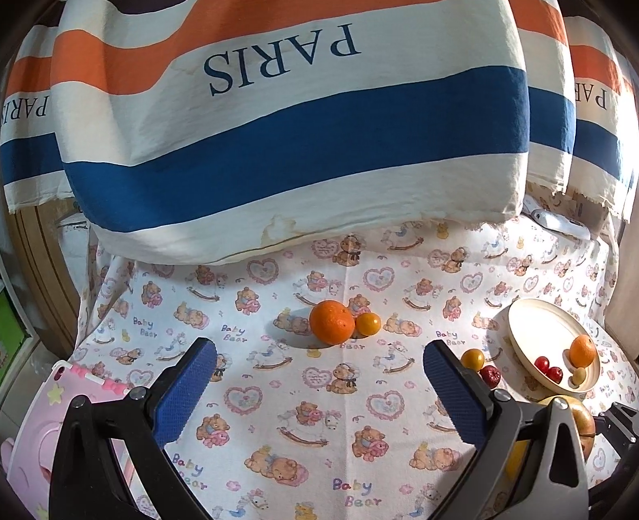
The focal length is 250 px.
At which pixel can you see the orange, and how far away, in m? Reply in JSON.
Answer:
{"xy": [332, 322], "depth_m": 0.248}

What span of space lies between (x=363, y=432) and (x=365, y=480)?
47 millimetres

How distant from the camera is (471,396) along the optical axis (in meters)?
0.062

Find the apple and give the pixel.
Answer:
(579, 424)

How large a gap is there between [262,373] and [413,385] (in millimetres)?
153

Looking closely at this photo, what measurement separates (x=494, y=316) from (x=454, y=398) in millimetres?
309

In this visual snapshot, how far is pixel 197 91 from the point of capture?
14.2 cm

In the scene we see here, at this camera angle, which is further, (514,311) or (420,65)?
(514,311)

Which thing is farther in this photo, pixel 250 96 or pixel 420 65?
pixel 250 96

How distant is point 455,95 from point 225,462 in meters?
0.325

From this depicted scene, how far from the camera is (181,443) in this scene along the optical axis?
14.5 cm

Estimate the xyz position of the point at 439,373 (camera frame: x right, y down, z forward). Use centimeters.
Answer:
(5.1, 4.8, 8.9)

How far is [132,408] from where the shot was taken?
50 mm

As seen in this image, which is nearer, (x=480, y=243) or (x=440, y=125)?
(x=440, y=125)

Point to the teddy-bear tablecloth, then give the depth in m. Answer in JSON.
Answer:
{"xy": [319, 424], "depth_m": 0.181}

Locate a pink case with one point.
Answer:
(40, 424)

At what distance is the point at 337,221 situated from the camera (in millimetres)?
188

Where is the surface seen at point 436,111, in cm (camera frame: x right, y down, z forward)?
(8.4, -10.8, 14.2)

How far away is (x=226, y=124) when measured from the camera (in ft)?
0.545

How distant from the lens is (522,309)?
0.937 feet

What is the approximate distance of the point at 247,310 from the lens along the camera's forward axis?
289 mm
